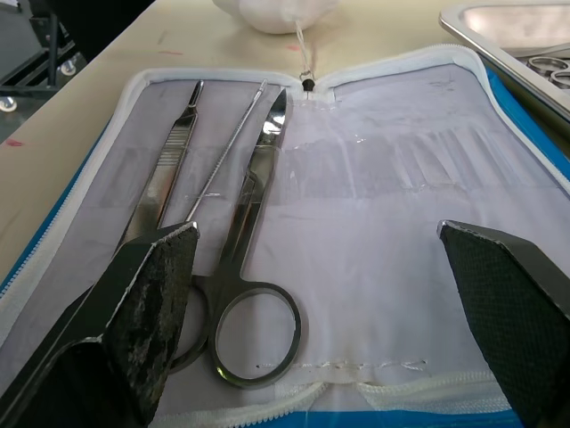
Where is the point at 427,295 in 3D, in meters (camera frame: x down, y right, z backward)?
(0.023, 0.038, -0.092)

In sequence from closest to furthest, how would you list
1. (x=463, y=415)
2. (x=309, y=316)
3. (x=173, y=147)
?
1. (x=463, y=415)
2. (x=309, y=316)
3. (x=173, y=147)

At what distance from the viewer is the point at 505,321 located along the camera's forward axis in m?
0.070

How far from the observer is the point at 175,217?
0.113 m

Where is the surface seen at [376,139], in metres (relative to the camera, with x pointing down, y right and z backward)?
(-0.028, 0.036, -0.136)

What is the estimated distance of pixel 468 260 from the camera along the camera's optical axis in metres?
0.087

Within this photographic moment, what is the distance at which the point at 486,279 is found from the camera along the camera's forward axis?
3.05 inches

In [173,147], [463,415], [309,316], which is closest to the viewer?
[463,415]

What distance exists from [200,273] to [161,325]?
0.102ft

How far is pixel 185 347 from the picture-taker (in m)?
0.087

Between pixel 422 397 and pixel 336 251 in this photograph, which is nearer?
pixel 422 397

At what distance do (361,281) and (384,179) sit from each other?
0.041m

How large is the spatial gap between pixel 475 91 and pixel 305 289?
121 millimetres

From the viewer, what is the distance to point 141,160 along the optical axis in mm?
132

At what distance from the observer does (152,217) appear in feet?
0.367

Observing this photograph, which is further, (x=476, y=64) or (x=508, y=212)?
(x=476, y=64)

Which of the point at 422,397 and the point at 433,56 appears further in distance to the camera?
the point at 433,56

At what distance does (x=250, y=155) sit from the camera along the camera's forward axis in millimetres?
132

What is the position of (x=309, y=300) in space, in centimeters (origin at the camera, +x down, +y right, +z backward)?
(2.5, 0.7, -9.4)

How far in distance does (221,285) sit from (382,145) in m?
0.080

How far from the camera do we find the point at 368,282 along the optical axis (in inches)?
3.82

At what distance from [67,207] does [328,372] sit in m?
0.095
